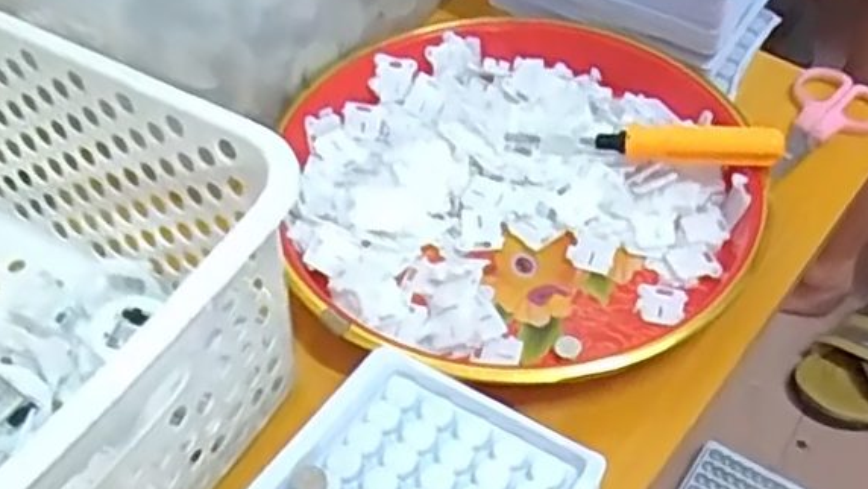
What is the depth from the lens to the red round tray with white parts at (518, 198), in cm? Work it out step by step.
Opposite edges: (291, 210), (768, 210)
True size parallel to the image plane ≈ 21.8 cm
Size in the image = 768 − 291 = 477 px
Focal length ≈ 940 px
Distance from the camera = focal length × true size / size in the image = 940 × 21.8 / 477 = 43.0 cm
